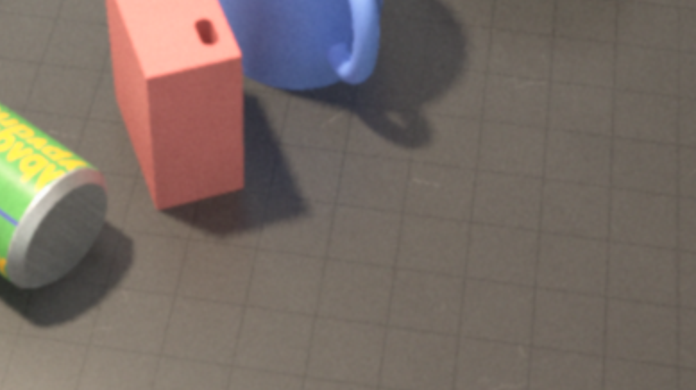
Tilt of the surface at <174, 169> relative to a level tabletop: 90°
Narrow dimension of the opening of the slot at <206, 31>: 0.7 centimeters
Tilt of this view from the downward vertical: 38°
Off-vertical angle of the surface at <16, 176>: 79°
